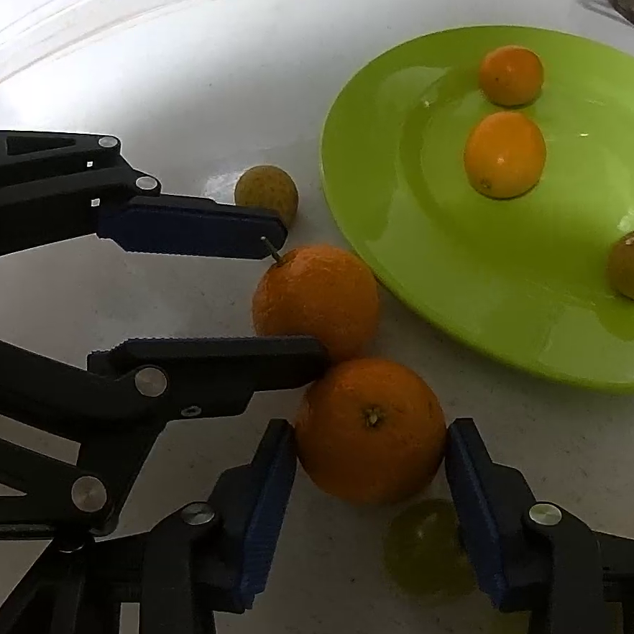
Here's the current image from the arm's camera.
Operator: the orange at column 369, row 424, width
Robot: It's about 3.9cm across.
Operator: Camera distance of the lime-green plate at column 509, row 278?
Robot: That's 15.0cm.
